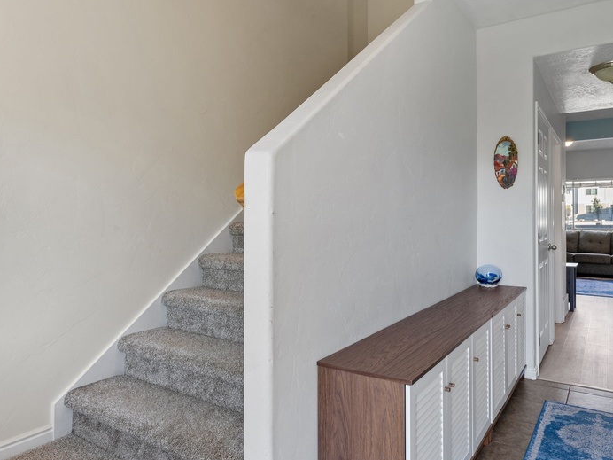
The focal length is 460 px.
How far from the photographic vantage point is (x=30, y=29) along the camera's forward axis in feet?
6.75

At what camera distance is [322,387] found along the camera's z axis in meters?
1.66

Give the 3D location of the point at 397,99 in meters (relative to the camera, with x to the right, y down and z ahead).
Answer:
(0.44, -0.63, 2.19)

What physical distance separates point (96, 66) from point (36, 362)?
1.38 m

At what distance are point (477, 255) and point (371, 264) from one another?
1.79 meters

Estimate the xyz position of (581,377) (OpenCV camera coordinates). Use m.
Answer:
(2.04, 1.09, 3.32)

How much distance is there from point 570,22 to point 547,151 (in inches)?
46.8

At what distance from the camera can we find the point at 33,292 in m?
2.11

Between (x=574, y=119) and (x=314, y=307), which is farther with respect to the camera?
(x=574, y=119)

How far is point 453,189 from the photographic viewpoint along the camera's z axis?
2954 millimetres

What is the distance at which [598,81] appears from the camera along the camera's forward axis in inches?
153

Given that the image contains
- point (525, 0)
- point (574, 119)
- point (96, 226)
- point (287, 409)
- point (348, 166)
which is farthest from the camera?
point (574, 119)

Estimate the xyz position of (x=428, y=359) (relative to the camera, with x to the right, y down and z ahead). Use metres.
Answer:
(0.45, 0.47, 1.69)

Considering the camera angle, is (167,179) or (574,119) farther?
(574,119)

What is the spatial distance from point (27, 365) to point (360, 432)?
1480mm

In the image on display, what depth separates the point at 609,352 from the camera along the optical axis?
3882mm

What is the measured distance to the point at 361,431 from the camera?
5.17ft

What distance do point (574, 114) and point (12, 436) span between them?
23.0 feet

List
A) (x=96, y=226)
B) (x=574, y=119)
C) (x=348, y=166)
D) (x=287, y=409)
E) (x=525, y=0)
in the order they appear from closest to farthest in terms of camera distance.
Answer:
(x=287, y=409) → (x=348, y=166) → (x=96, y=226) → (x=525, y=0) → (x=574, y=119)

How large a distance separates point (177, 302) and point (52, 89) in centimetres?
119

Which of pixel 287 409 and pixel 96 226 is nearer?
pixel 287 409

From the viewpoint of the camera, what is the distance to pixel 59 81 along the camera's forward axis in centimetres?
216

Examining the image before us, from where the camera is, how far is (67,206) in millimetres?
2208
